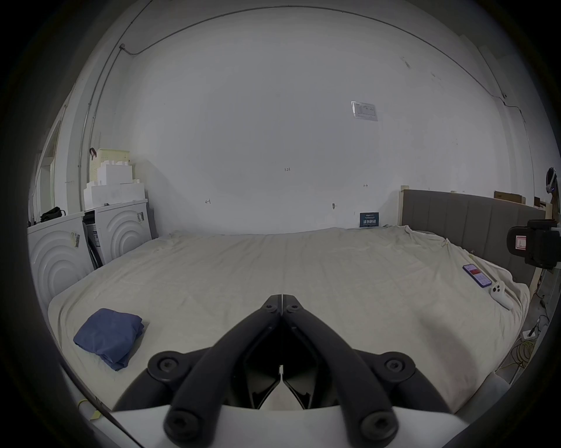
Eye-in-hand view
> Estimate depth: pixel <325, 132>. Measure in m. Digits only.
1.094
> Estimate depth: pixel <249, 241>. Measure in m. Digits only.
0.991
> Estimate depth: pixel <339, 232>. Measure in m. Digits only.
1.090
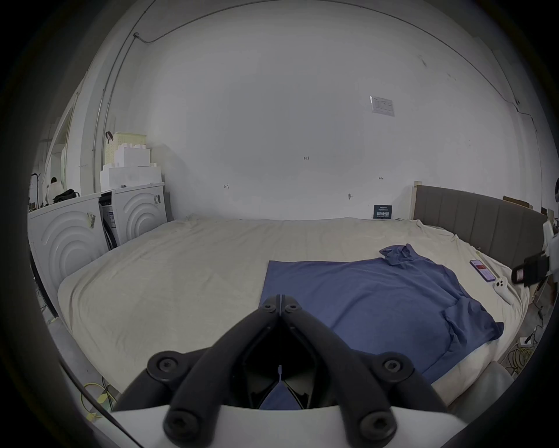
> Estimate depth: pixel <178, 119>. Measure in m. Digits only.
1.157
> Estimate depth: pixel <261, 113>. Measure in m. Digits only.
1.099
> Estimate depth: pixel <182, 297>. Measure in m. Digits only.
0.371
